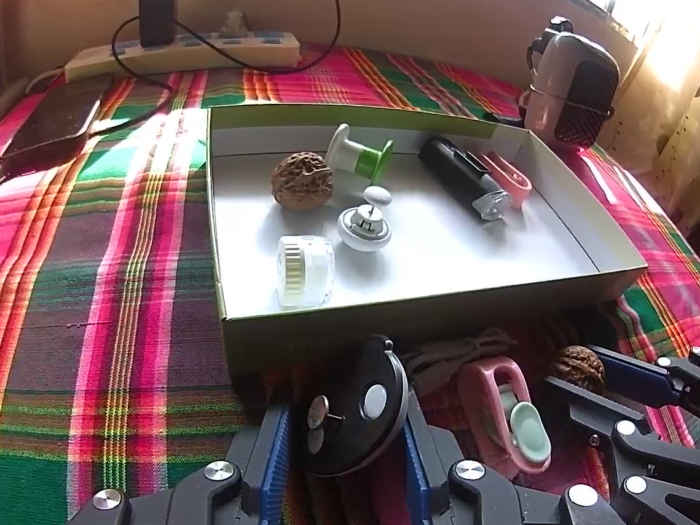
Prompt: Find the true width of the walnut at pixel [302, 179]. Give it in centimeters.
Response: Around 2.9 centimeters, I'd say.

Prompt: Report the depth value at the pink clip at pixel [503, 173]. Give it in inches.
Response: Close to 9.0 inches.

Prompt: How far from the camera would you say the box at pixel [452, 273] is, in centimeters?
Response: Looks like 18.4 centimeters.

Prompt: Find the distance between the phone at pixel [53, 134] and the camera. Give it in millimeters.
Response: That's 189 millimeters.

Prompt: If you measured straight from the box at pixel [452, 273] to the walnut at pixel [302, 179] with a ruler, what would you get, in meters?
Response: Straight line: 0.087 meters.

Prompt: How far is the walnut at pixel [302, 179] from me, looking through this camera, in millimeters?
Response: Somewhere near 171 millimeters.

